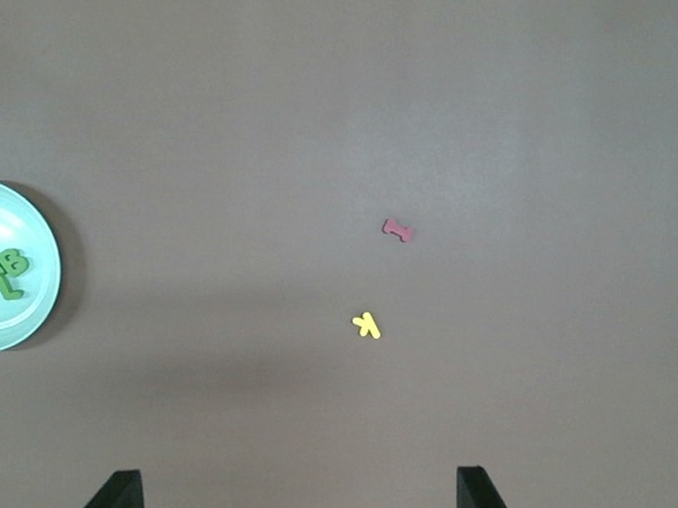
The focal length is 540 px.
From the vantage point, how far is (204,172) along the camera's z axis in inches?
22.58

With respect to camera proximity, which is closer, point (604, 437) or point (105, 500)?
point (105, 500)

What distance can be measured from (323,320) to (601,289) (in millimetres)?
311

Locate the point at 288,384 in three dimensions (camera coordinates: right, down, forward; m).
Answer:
(-0.057, 0.148, 0.594)

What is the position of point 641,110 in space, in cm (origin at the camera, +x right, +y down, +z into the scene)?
(32.4, -15.3, 57.5)

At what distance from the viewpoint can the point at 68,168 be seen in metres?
0.573

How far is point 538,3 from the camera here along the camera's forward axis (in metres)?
0.565

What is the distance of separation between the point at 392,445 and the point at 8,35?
605mm

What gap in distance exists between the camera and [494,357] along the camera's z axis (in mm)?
595

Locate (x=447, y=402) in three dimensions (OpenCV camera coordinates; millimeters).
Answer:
(123, 170, 598)

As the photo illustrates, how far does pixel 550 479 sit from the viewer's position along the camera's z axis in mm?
607

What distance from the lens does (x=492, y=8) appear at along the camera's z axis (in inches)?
22.21

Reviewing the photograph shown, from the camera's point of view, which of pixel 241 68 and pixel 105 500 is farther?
pixel 241 68

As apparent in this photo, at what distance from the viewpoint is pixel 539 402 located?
1.967 ft

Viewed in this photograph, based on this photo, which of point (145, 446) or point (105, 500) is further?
point (145, 446)

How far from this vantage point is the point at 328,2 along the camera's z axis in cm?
56.1

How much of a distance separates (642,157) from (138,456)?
0.652 meters

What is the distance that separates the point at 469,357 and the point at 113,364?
399mm

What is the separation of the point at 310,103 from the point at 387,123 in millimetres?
84

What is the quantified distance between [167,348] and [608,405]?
505 millimetres

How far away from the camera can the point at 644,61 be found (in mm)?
571
